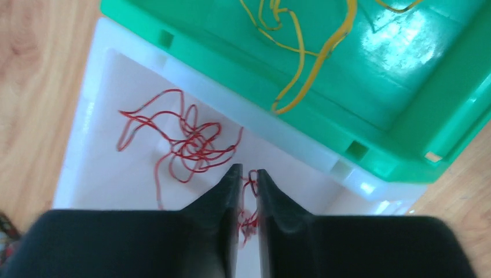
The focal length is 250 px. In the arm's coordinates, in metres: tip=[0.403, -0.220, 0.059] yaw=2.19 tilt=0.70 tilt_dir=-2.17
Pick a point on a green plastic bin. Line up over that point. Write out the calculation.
Green plastic bin: pixel (392, 108)
Where the gripper would land: (265, 155)
Offset right in the picture: about 0.082 m
Offset up in the picture: about 0.039 m
Picture right, in the arm's axes = (cos(yaw), sin(yaw)) = (cos(2.19), sin(2.19)) = (-0.580, 0.814)
Picture up, in the arm's axes = (-sin(yaw), cos(yaw)) = (-0.814, -0.580)
Move = offset right * picture right + offset up * picture up = 0.082 * (-0.580, 0.814) + 0.039 * (-0.814, -0.580) = (-0.079, 0.044) m
Target = tip + move = (0.403, -0.220) + (-0.079, 0.044) = (0.324, -0.176) m
Length of the move = sqrt((-0.079)^2 + 0.044^2) = 0.090 m
Lined up before the move (within 0.02 m)? 0.090 >= 0.02, so no
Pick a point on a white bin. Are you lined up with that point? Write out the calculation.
White bin: pixel (106, 182)
Where the gripper would land: (265, 155)
Offset right in the picture: about -0.093 m
Offset up in the picture: about -0.013 m
Picture right, in the arm's axes = (cos(yaw), sin(yaw)) = (cos(2.19), sin(2.19)) = (-0.580, 0.814)
Picture up, in the arm's axes = (-sin(yaw), cos(yaw)) = (-0.814, -0.580)
Move = offset right * picture right + offset up * picture up = -0.093 * (-0.580, 0.814) + (-0.013) * (-0.814, -0.580) = (0.065, -0.068) m
Target = tip + move = (0.403, -0.220) + (0.065, -0.068) = (0.468, -0.288) m
Length of the move = sqrt(0.065^2 + (-0.068)^2) = 0.094 m
Lined up (within 0.02 m)? 0.094 >= 0.02, so no
